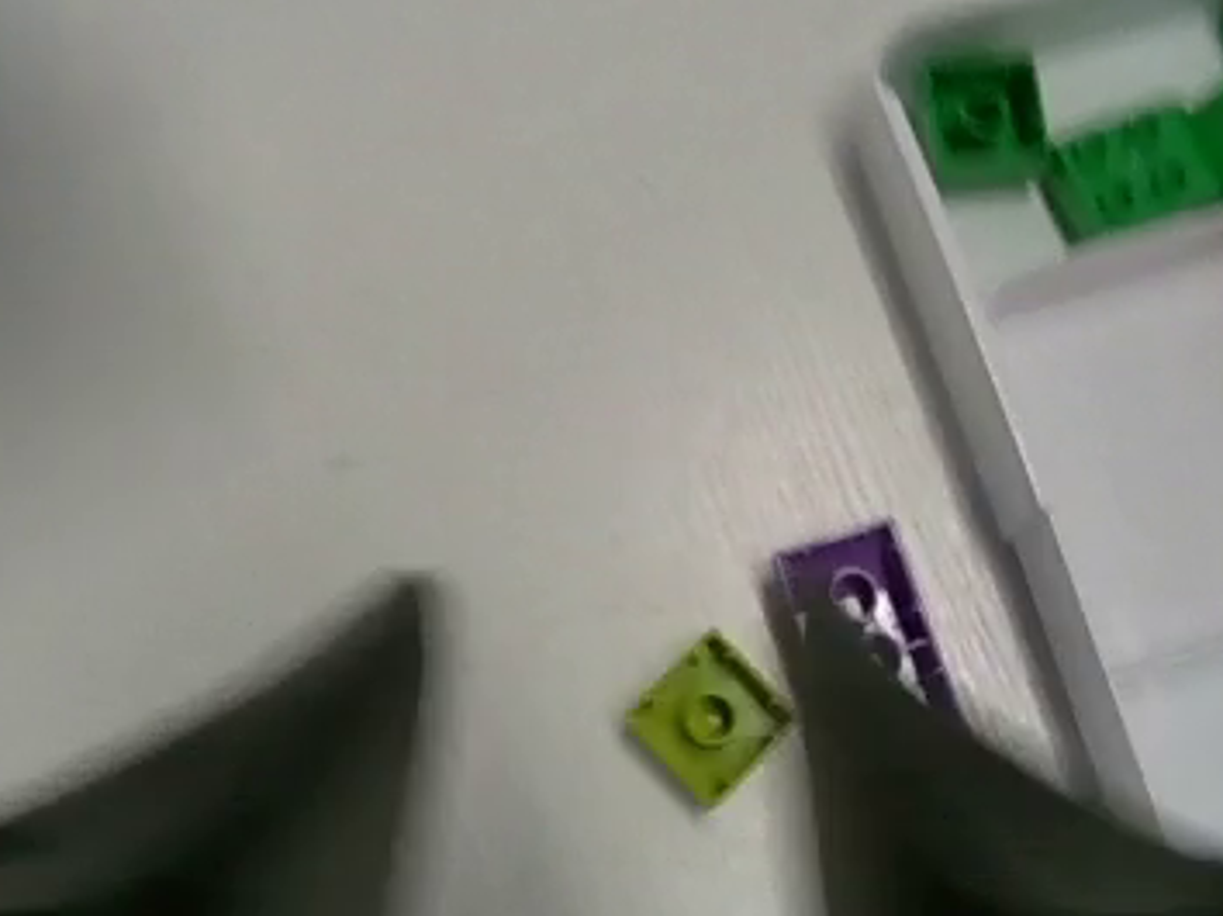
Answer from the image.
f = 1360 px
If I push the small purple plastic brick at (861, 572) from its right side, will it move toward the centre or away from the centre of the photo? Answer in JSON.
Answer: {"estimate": "toward the centre"}
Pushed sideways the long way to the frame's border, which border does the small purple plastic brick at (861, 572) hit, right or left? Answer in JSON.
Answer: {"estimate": "left"}
